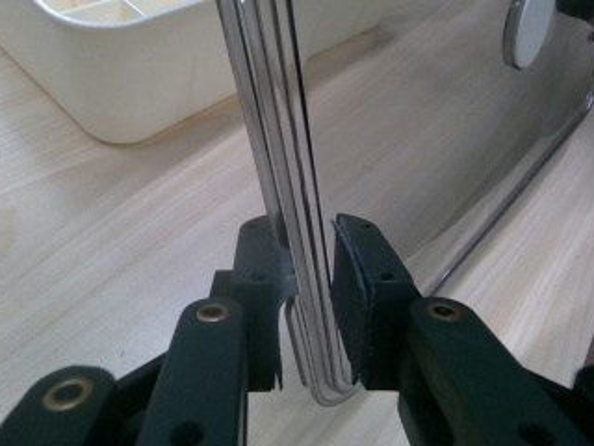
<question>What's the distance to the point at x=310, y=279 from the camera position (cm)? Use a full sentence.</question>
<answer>The point at x=310, y=279 lies at roughly 9.2cm from the camera.</answer>
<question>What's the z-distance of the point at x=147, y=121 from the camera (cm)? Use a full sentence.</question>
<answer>In camera coordinates, the point at x=147, y=121 has a depth of 21.6cm.</answer>
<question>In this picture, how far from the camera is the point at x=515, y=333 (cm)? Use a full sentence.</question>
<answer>Looking through the camera, the point at x=515, y=333 is about 21.4cm away.</answer>
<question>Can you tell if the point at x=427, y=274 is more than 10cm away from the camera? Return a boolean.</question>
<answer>True</answer>
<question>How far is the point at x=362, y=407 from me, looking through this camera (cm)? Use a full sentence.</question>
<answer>Along the camera's viewing axis, the point at x=362, y=407 is 17.5cm out.</answer>
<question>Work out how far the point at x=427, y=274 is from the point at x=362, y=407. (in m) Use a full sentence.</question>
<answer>The direct distance between the point at x=427, y=274 and the point at x=362, y=407 works out to 0.084m.</answer>
